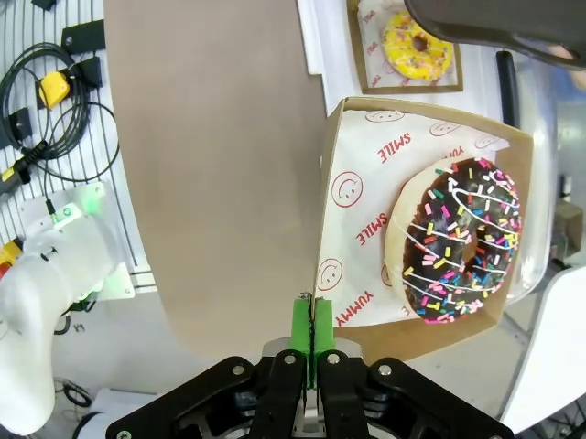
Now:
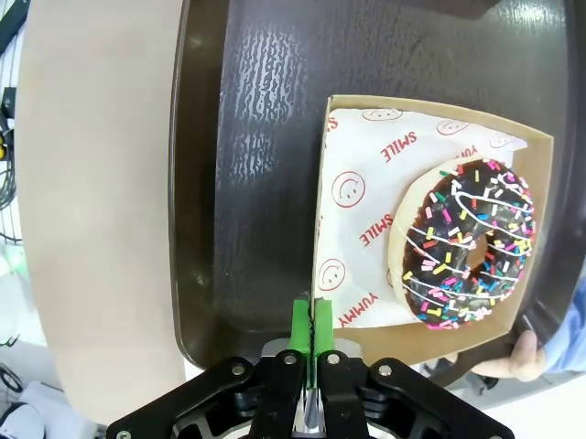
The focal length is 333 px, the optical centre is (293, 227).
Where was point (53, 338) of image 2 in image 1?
[157, 252]
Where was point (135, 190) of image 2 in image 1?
[255, 47]
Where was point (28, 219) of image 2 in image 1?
[126, 109]
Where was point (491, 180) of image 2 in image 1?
moved
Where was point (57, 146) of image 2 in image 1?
[160, 27]
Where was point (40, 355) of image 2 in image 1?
[106, 358]
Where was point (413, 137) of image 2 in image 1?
moved
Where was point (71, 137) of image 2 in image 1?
[177, 15]
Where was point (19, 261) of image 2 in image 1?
[95, 201]
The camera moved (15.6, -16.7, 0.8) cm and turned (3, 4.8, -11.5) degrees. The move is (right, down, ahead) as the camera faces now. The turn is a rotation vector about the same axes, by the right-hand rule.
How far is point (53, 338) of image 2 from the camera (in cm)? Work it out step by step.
Match in image 1: (157, 252)
Lens distortion: too large to triangulate
Depth ≈ 42.1 cm
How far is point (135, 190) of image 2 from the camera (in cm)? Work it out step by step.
Match in image 1: (255, 47)
Lens distortion: too large to triangulate
Depth ≈ 36.9 cm
